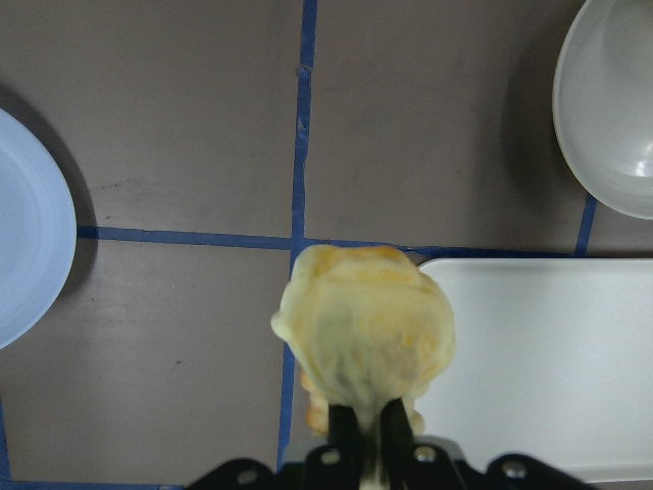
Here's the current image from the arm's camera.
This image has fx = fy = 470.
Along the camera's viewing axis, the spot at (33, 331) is 39 centimetres out.
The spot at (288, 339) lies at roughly 16 centimetres from the camera.
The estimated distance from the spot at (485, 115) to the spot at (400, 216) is 10 centimetres.
